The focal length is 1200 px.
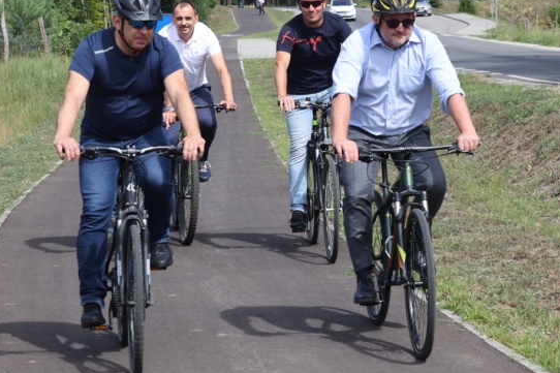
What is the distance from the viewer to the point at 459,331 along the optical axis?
739cm

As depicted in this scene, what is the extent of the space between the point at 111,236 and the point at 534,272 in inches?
143

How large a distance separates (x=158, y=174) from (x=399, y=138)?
4.75 feet

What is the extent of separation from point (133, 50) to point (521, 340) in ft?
9.23

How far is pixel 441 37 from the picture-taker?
54357 millimetres

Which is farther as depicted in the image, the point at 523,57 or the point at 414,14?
the point at 523,57

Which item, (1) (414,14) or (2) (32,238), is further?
(2) (32,238)

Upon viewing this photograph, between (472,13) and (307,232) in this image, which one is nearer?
(307,232)

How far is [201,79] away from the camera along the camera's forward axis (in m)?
10.8

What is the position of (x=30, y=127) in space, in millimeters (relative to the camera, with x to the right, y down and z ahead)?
(-4493, -1061, 21837)

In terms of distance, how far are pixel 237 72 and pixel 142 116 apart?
29.2 metres

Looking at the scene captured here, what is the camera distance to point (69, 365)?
6.78m

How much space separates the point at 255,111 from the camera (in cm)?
2462

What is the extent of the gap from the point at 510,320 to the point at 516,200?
18.5ft

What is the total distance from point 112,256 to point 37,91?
2094 centimetres

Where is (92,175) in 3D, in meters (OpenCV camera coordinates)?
(-1.03, -0.06, 6.67)

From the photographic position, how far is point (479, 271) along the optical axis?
920 centimetres

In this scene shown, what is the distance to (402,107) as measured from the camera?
7148mm

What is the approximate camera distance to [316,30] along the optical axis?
1001cm

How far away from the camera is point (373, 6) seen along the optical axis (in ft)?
23.3

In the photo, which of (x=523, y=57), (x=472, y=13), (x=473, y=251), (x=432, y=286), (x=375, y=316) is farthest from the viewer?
(x=472, y=13)

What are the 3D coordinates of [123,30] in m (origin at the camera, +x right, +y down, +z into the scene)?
(-0.84, -0.84, 6.48)

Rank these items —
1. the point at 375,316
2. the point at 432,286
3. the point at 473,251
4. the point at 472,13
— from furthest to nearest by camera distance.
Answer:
the point at 472,13, the point at 473,251, the point at 375,316, the point at 432,286
